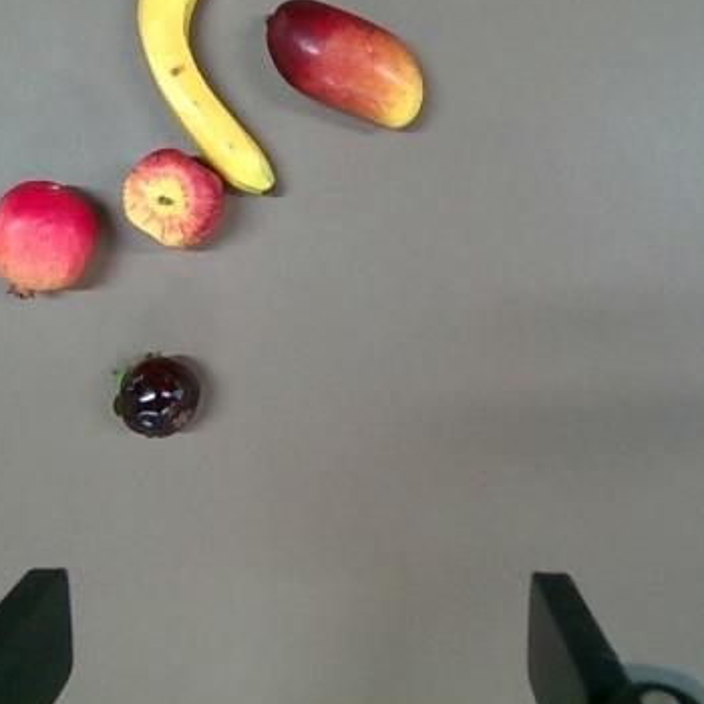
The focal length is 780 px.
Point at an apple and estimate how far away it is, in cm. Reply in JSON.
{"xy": [176, 198], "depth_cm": 53.9}
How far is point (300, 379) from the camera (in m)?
0.616
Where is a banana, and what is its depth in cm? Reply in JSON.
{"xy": [192, 67], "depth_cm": 55.9}
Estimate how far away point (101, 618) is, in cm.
64.1
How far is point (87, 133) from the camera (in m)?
0.594
